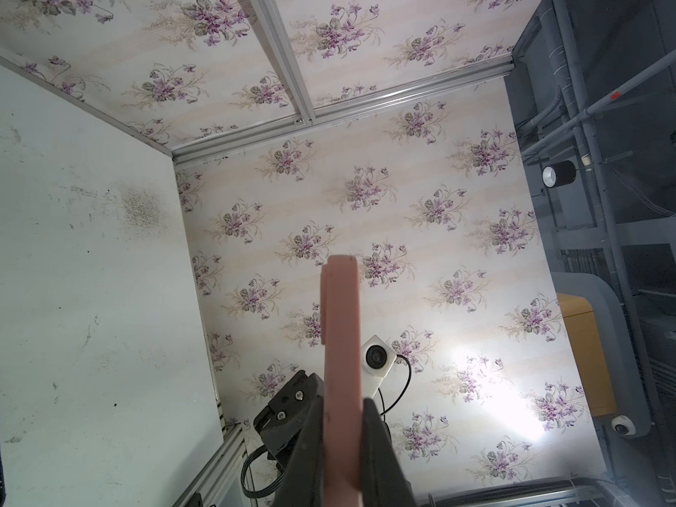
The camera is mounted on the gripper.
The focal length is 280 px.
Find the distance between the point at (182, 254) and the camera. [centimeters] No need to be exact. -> ~73 centimeters.
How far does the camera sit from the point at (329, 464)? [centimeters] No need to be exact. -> ~8 centimeters.
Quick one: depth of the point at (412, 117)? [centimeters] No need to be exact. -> ~80 centimeters.
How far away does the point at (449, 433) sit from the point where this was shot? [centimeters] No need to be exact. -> ~78 centimeters.
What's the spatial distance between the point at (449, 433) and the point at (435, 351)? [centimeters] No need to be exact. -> ~21 centimeters.
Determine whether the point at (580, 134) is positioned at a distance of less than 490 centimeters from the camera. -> Yes.
